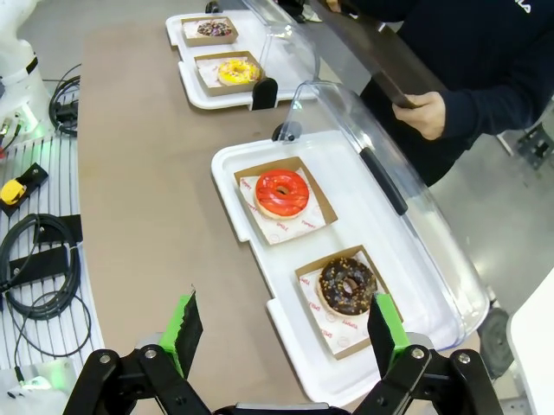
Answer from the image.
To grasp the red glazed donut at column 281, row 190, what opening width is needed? 8.7 centimeters
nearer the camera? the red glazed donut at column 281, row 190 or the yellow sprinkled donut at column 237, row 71 The red glazed donut
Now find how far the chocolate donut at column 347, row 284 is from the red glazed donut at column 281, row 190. 18.4 centimeters
